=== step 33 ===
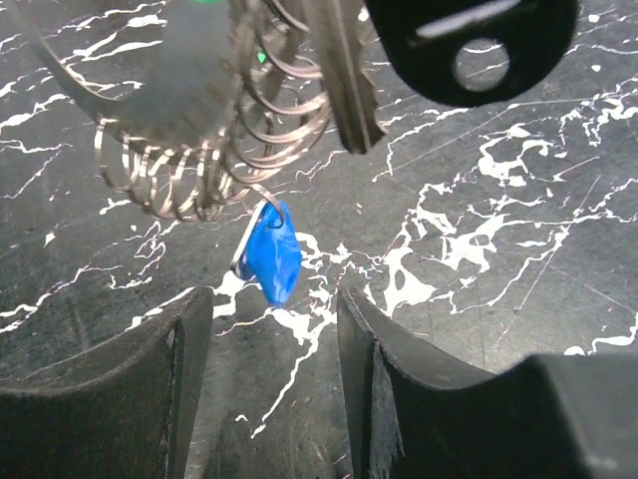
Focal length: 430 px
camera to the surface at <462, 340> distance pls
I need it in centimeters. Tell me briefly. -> 17.7 cm or so.
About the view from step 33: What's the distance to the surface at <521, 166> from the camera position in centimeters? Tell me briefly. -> Approximately 22.3 cm.
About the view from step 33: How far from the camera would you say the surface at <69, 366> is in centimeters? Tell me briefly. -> Somewhere near 7.7 cm.
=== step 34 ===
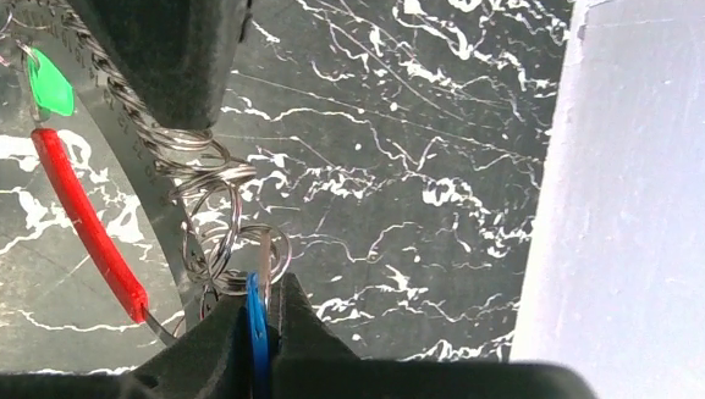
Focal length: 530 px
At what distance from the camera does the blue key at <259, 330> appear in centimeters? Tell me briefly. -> Somewhere near 9.5 cm.
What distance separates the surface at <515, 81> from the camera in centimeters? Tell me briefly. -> 54.4 cm.
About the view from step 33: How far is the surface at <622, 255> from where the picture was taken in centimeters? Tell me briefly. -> That's 19.6 cm.
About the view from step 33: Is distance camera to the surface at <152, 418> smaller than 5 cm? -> no
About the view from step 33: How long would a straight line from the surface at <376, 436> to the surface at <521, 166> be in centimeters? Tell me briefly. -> Just about 18.3 cm.
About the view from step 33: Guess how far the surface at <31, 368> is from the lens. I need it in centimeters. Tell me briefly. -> Somewhere near 17.3 cm.
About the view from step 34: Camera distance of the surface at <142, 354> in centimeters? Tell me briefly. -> Estimated at 30.5 cm.
